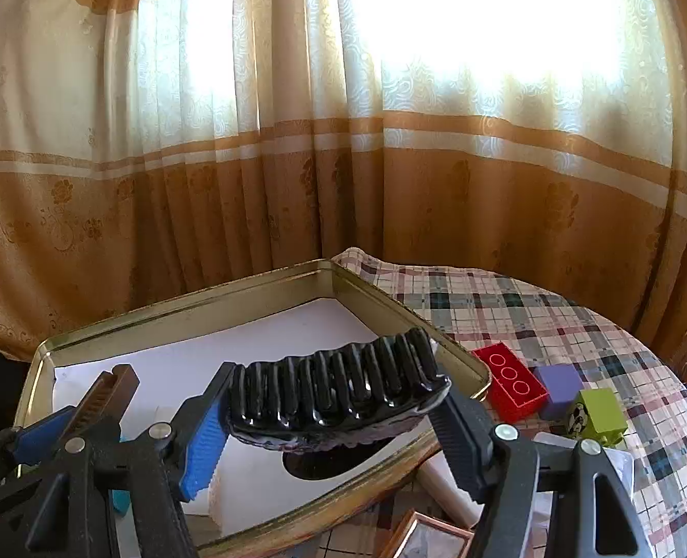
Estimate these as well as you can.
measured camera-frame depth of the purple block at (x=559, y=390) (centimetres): 17
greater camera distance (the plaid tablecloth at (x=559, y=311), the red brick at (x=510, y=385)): plaid tablecloth
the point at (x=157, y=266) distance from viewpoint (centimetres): 110
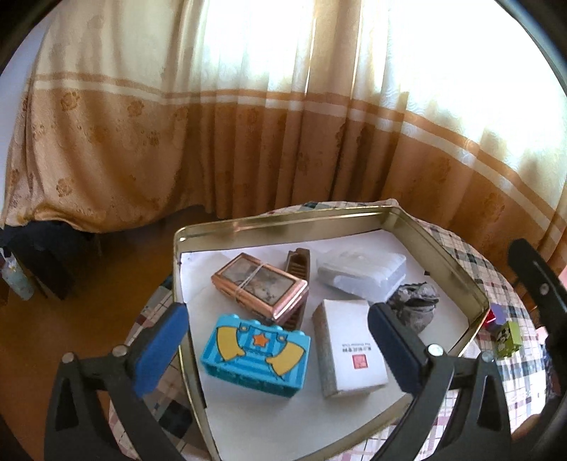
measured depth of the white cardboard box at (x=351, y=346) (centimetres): 13
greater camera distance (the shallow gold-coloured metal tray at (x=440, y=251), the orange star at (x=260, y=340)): shallow gold-coloured metal tray
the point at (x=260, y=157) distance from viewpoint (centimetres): 78
